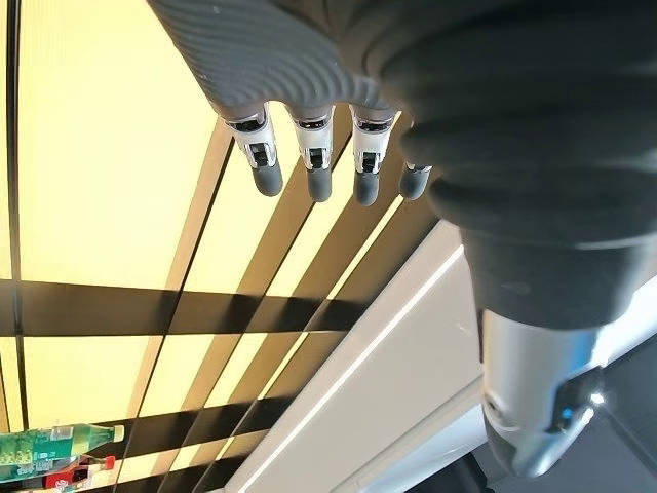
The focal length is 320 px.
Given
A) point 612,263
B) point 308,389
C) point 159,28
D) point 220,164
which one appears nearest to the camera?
point 612,263

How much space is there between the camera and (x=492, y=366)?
86 mm

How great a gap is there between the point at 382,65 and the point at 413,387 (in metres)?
0.851

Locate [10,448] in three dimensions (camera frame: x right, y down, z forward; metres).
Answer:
(-0.630, 0.356, 0.611)

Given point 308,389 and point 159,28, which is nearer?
point 159,28

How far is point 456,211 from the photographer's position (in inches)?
2.72

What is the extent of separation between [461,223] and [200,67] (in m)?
0.079

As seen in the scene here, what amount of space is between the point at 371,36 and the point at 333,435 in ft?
3.780

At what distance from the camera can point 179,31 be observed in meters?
0.077

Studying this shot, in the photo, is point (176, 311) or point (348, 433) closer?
point (176, 311)

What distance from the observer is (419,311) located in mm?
845

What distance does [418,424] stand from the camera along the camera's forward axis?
0.786 meters

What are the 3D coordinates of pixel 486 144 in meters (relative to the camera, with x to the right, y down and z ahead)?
(0.027, -0.021, 0.057)

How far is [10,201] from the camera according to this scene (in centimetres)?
50.8

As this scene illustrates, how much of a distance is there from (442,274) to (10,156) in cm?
83.8

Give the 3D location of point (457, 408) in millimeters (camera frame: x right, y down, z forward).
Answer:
(268, 316, 709)

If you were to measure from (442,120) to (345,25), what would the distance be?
2.8 cm

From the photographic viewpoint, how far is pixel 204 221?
669mm

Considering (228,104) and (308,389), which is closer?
(228,104)

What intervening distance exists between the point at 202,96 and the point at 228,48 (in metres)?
0.520

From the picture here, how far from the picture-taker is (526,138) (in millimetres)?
54

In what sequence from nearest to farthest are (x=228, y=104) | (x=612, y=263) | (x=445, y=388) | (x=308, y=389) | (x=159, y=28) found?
1. (x=612, y=263)
2. (x=228, y=104)
3. (x=159, y=28)
4. (x=445, y=388)
5. (x=308, y=389)

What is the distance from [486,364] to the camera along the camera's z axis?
89 millimetres
